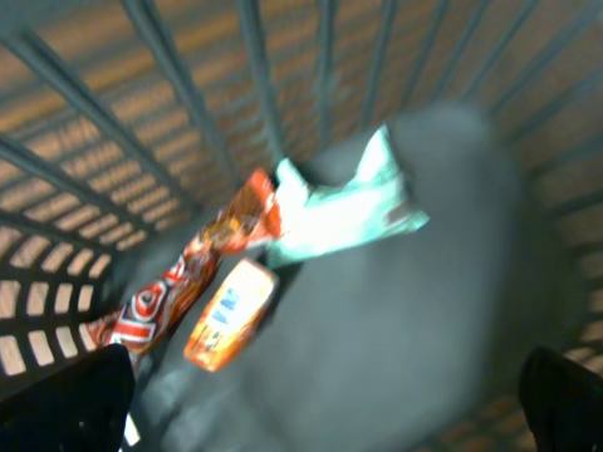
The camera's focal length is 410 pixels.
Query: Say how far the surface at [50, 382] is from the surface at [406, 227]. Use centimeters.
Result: 28.4cm
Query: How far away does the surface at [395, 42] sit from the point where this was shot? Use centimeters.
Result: 22.9cm
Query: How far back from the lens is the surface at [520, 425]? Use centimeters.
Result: 25.8cm
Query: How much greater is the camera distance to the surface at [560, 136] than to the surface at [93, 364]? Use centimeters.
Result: 19.4cm
